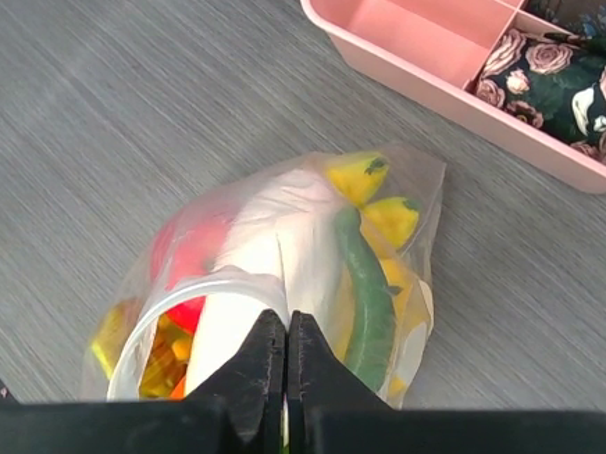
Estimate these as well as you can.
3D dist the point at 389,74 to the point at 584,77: 112 mm
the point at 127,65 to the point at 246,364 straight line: 408 mm
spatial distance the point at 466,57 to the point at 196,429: 386 mm
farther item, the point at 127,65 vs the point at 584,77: The point at 127,65
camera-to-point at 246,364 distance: 99 mm
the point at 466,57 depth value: 379 mm
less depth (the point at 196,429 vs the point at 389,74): The point at 196,429
